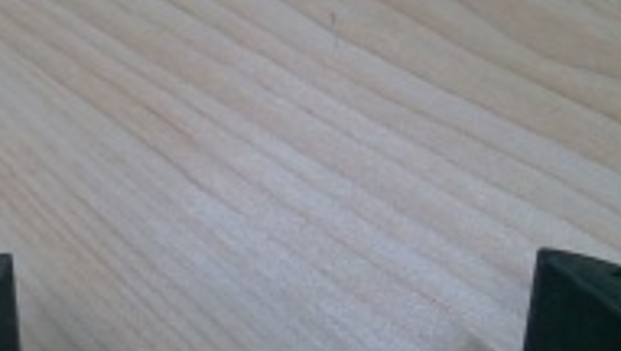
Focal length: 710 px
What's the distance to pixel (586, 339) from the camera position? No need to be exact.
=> 8 centimetres.
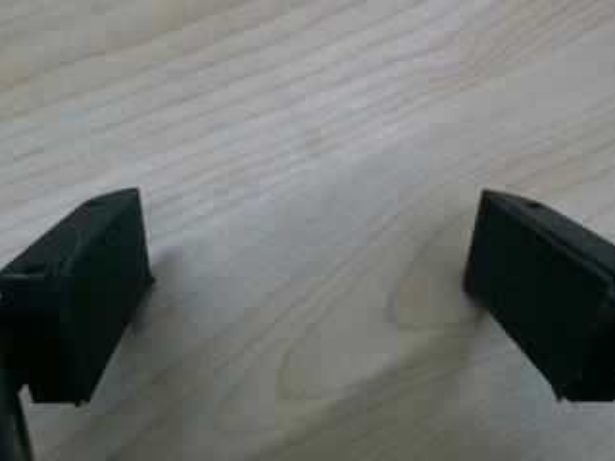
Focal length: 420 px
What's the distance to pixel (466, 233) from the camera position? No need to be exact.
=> 11 centimetres.
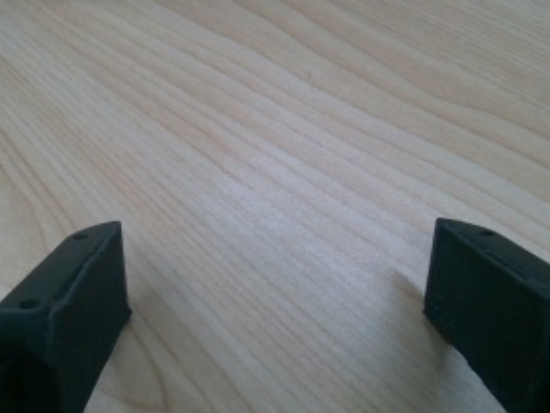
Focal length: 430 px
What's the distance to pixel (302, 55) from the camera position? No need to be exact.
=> 15 centimetres.
